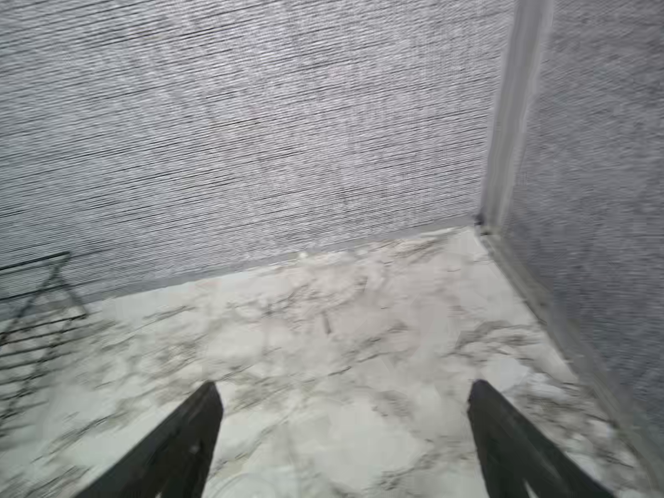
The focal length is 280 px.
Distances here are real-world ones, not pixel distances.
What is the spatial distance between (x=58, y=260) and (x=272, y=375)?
0.528 metres

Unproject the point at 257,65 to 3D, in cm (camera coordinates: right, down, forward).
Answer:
(-10.7, -24.8, 39.8)

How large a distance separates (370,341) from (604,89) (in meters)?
0.392

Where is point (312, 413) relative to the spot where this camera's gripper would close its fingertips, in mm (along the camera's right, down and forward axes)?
(-26, 141, 253)

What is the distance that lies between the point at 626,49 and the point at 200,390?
17.20 inches

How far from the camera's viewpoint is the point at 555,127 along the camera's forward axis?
362mm

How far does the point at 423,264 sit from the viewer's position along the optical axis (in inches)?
18.81

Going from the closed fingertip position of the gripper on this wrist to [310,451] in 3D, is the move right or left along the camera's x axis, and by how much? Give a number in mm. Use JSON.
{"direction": "left", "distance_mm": 26}

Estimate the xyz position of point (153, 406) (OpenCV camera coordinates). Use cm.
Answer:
(-24.4, 20.1, 39.9)

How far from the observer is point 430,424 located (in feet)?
1.036

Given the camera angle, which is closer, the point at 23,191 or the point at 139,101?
the point at 139,101

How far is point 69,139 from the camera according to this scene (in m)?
0.446

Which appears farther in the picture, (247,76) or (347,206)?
(347,206)

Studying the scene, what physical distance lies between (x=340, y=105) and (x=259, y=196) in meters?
0.213

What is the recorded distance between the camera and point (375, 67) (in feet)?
1.328

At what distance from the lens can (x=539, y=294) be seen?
440 mm

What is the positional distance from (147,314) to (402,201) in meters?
0.516

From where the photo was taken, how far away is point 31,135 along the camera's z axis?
43.9cm

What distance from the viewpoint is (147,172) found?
1.600 ft

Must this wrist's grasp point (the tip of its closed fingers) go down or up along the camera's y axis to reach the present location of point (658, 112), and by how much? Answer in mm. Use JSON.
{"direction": "up", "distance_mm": 166}

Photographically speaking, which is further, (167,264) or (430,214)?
(167,264)

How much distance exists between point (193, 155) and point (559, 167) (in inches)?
22.03

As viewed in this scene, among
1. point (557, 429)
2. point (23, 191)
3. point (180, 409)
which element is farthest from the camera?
point (23, 191)

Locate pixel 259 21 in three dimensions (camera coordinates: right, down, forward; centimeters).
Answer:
(-9.5, -28.5, 36.6)

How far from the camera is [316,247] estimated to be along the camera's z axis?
582 millimetres

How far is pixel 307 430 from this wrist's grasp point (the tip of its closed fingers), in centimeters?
28.8

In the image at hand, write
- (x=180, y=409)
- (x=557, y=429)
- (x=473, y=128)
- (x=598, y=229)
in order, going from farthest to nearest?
(x=473, y=128), (x=598, y=229), (x=557, y=429), (x=180, y=409)
